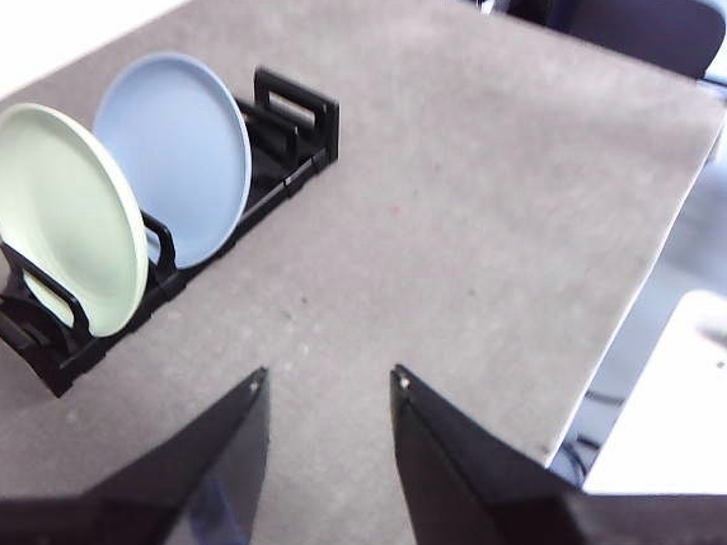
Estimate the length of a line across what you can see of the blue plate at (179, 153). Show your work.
True span ≈ 18.3 cm
Opposite edges: (132, 63), (233, 228)
Span in pixels = √((233 - 132)² + (228 - 63)²) = 193 px
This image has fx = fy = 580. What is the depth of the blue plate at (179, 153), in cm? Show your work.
Depth = focal length × true span / span in pixels = 580 × 18.3 / 193 = 55.0 cm
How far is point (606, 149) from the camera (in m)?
0.70
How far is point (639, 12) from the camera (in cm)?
140.5
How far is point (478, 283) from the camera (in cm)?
57.4
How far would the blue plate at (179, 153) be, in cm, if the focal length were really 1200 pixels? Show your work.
Depth = focal length × true span / span in pixels = 1200 × 18.3 / 193 = 113.8 cm
